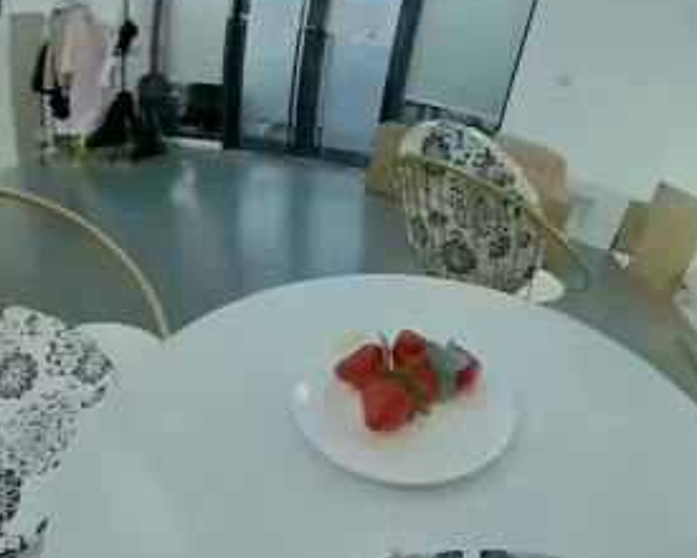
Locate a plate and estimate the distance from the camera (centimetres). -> (414,452), 20.5 cm
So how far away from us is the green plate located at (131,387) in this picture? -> Not in frame.
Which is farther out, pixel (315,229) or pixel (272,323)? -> Pixel (315,229).
